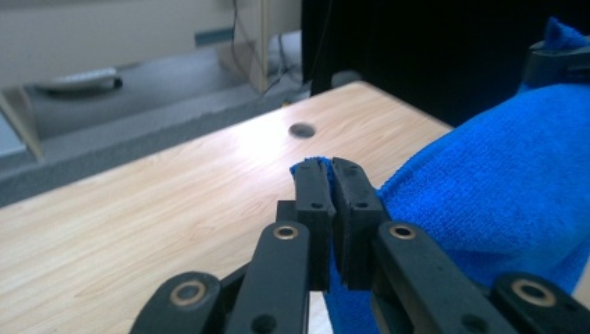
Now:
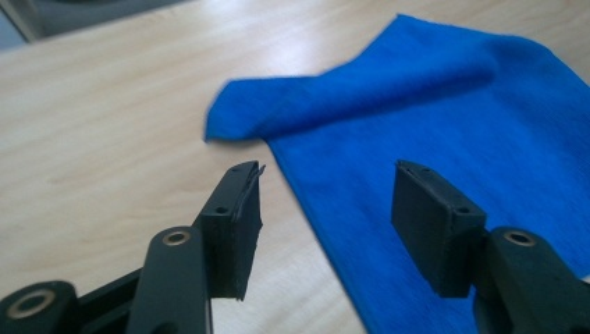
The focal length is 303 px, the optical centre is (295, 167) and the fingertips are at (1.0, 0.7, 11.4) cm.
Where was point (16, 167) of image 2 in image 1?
[51, 286]
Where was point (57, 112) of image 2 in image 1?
[78, 242]
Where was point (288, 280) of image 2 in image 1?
out of view
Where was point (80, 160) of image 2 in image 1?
[95, 279]
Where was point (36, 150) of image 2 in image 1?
[65, 273]
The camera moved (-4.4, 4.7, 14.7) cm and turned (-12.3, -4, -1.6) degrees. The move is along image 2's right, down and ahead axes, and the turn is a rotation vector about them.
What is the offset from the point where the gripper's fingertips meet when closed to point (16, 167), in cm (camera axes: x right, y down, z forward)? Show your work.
In image 1: (51, 286)
Lens distortion: small
With the camera's turn undone = (51, 286) rotated by (12.3, 4, 1.6) degrees = (94, 206)
Parallax in x = 94 - 16 = 78 px
Pixels from centre = 94 - 295 = -201 px
Depth = (focal length * move right - pixels from centre * move ahead) / parallax = (303 * (-4.4) - (-201) * 14.7) / 78 = (-1333.2 - (-2954.7)) / 78 = 1621.5 / 78 = 20.8 cm
Right of the camera ~ -19.4 cm
Down from the camera ~ 0.0 cm
Offset = (right, down, depth) - fingertips = (-19.4, 0.0, 20.8) - (1.0, 0.7, 11.4) = (-20.4, -0.7, 9.4) cm
Between the fingers? no
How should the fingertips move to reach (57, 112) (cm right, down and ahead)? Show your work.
In image 1: (78, 242)
Lens distortion: small
With the camera's turn undone = (78, 242) rotated by (12.3, 4, 1.6) degrees = (113, 168)
Parallax in x = 113 - 57 = 56 px
Pixels from centre = 113 - 295 = -182 px
Depth = (focal length * move right - pixels from centre * move ahead) / parallax = (303 * (-4.4) - (-182) * 14.7) / 56 = (-1333.2 - (-2675.4)) / 56 = 1342.2 / 56 = 24.0 cm
Right of the camera ~ -19.0 cm
Down from the camera ~ -4.4 cm
Offset = (right, down, depth) - fingertips = (-19.0, -4.4, 24.0) - (1.0, 0.7, 11.4) = (-20.0, -5.1, 12.6) cm
Between the fingers? no
